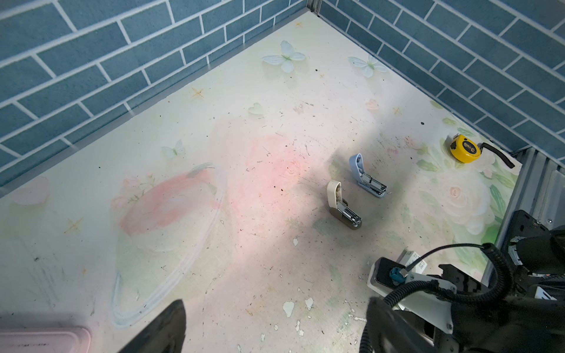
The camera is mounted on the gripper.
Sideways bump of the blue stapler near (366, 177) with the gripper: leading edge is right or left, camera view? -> Right
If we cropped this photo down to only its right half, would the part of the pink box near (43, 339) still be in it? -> No
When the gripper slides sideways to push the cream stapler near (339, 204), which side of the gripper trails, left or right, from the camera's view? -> Left
